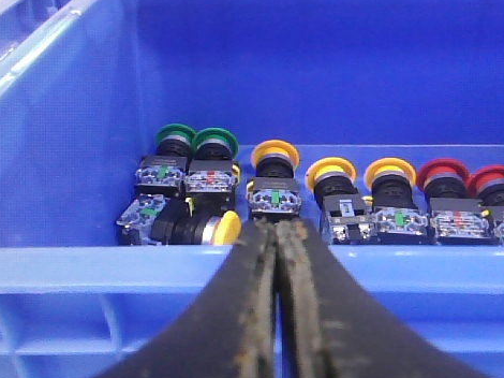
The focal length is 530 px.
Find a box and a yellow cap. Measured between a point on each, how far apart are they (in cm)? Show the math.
Box: pixel (367, 61), depth ≈ 42.4 cm
Yellow cap: pixel (327, 164), depth ≈ 38.3 cm
Gap across the image ≈ 8.8 cm
Depth gap = 42.4 - 38.3 = 4.1 cm
Straight-line distance = √(gap across the image² + depth gap²) = √(8.8² + 4.1²) = 9.7 cm
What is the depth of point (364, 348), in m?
0.065
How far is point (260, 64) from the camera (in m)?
0.426
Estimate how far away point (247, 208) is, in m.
0.390
